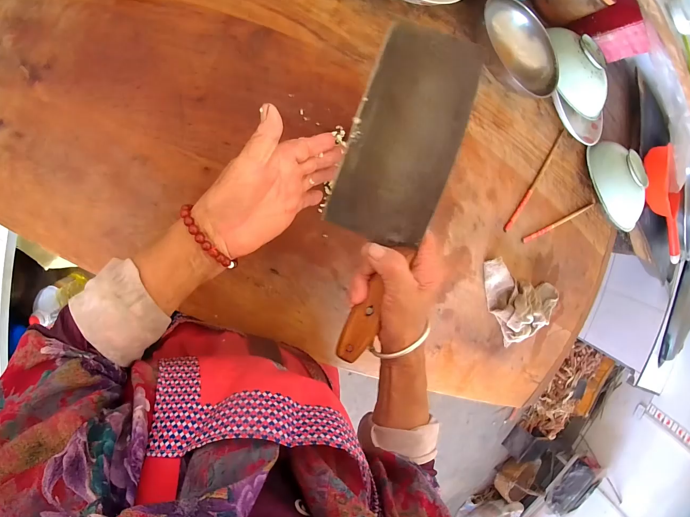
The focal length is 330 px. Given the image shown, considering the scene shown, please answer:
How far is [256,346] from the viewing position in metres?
0.352

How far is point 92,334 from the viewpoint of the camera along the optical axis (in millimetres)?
195

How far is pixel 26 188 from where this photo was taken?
0.276m

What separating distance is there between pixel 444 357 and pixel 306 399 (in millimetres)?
337

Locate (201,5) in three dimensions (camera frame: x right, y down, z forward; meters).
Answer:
(-0.154, -0.307, 0.280)

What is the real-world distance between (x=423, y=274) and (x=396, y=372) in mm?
99

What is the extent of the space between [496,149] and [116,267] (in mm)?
483

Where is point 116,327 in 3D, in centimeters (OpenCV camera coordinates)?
(-17.4, 5.8, 20.5)

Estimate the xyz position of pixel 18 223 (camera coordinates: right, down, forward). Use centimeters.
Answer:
(-44.6, -4.4, 28.4)

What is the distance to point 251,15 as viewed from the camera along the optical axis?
29.9 centimetres

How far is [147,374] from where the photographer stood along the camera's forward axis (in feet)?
0.729

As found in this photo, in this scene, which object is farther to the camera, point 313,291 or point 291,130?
point 313,291

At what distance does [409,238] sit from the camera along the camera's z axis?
0.280 metres

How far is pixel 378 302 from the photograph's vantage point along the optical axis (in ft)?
0.942

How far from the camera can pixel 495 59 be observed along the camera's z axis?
1.047ft

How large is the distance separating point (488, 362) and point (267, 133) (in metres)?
0.526

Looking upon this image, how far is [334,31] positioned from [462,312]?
42.3 centimetres

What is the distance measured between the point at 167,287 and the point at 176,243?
37 millimetres

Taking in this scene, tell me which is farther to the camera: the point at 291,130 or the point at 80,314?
the point at 291,130

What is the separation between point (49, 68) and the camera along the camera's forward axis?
23.6cm
